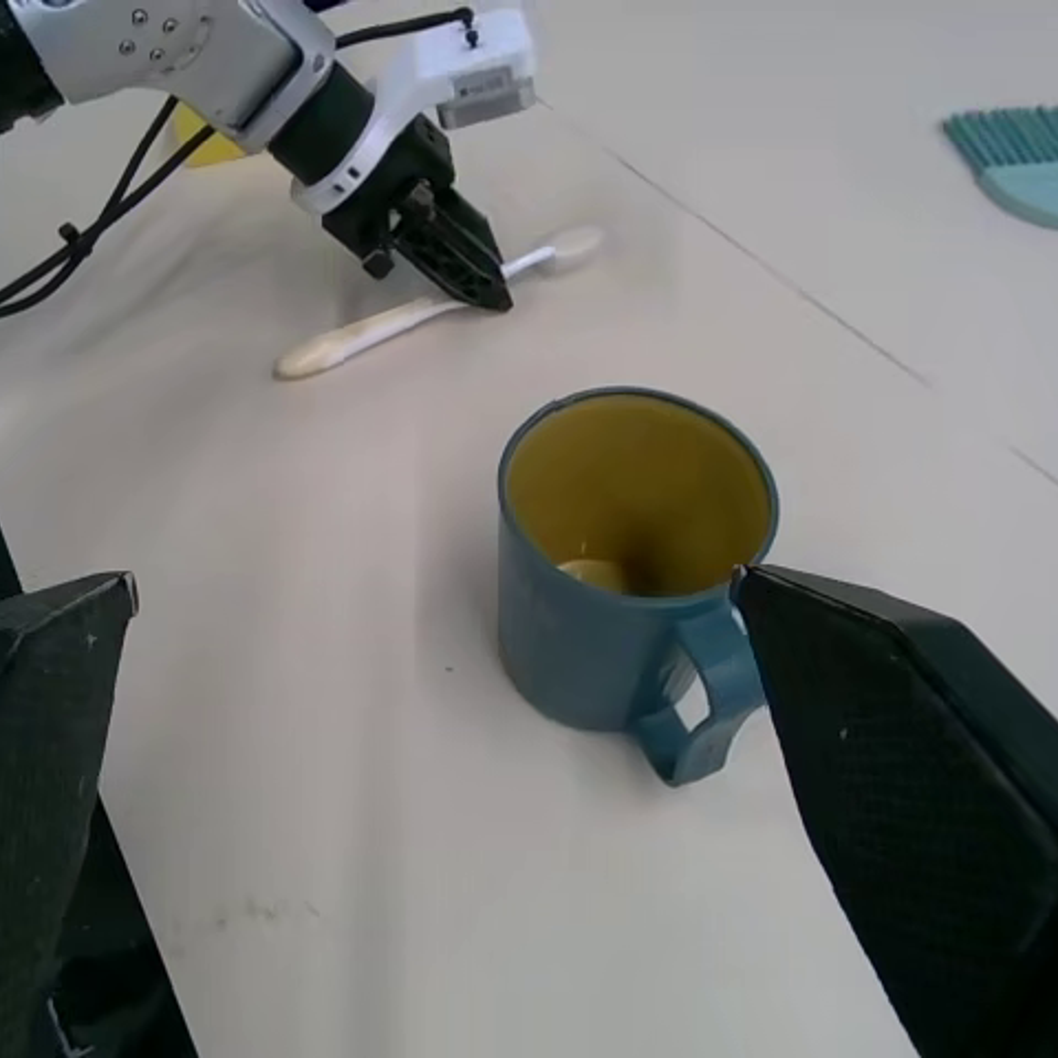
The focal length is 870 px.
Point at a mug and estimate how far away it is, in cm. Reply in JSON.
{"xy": [622, 552], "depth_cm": 30.8}
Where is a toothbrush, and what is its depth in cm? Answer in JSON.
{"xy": [373, 333], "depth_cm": 42.1}
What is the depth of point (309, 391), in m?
0.42
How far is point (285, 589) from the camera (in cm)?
35.2
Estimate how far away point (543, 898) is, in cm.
27.2
